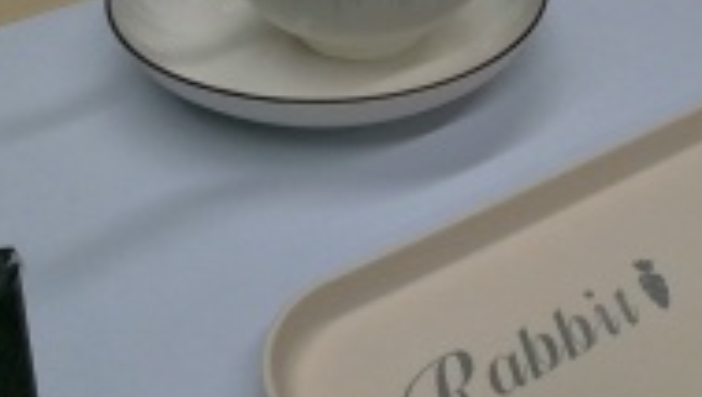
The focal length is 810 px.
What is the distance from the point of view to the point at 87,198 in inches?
11.55

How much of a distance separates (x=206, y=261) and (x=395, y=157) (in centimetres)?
8.2

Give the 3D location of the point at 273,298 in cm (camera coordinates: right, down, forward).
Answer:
(-2.5, 3.2, 25.5)

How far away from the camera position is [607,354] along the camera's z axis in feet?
0.76

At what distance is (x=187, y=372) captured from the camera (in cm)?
23.5

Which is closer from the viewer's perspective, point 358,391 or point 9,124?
point 358,391

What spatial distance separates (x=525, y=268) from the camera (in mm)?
257

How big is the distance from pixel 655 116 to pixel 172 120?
18.9 centimetres

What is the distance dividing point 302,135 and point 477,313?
0.11 meters

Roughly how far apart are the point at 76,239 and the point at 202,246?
0.04 m

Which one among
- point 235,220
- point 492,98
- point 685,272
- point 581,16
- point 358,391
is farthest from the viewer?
point 581,16

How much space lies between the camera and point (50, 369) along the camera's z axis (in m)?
0.24

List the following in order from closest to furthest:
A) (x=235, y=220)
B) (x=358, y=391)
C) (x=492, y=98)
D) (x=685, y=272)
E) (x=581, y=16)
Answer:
1. (x=358, y=391)
2. (x=685, y=272)
3. (x=235, y=220)
4. (x=492, y=98)
5. (x=581, y=16)

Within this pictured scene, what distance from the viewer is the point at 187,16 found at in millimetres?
360

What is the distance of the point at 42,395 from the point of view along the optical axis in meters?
0.23

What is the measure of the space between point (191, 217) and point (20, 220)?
61mm

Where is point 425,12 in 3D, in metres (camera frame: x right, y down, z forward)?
(0.027, -0.066, 0.298)

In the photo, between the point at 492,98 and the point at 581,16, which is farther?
the point at 581,16

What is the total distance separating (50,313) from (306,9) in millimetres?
135

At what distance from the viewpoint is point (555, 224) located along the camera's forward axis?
27.0cm

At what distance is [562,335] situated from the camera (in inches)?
9.31

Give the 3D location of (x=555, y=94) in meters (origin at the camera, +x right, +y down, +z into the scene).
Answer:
(0.082, -0.041, 0.327)

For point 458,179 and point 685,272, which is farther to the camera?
point 458,179
